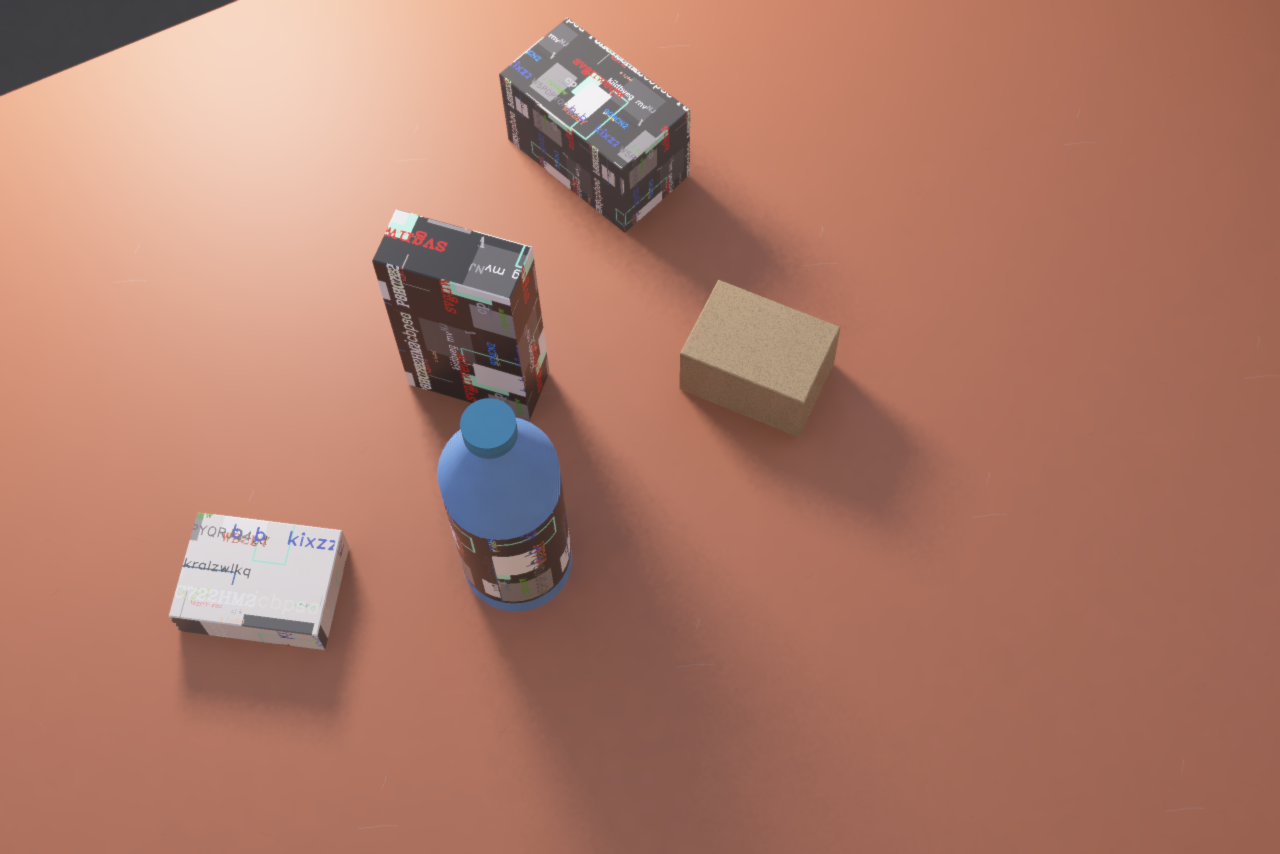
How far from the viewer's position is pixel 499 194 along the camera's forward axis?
4.020ft

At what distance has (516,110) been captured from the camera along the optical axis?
1.20 m

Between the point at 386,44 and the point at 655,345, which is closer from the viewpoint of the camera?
the point at 655,345

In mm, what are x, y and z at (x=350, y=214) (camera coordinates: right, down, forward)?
(-204, -150, 1220)

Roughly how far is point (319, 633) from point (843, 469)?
1.147 feet

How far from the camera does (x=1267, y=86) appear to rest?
4.117 feet

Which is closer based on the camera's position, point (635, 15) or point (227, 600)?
point (227, 600)

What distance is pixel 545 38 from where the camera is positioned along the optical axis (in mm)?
1188

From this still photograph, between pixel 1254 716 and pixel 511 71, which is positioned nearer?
pixel 1254 716

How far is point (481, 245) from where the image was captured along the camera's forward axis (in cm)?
102.1

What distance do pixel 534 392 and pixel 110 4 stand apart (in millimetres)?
1444

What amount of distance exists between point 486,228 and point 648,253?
0.379 ft

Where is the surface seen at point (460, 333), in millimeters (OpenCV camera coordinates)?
(-110, -58, 1064)

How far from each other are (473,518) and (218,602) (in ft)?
0.66

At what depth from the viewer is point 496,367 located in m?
1.09

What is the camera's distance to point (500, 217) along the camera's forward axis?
1.22 m

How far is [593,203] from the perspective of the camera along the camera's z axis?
121.2cm
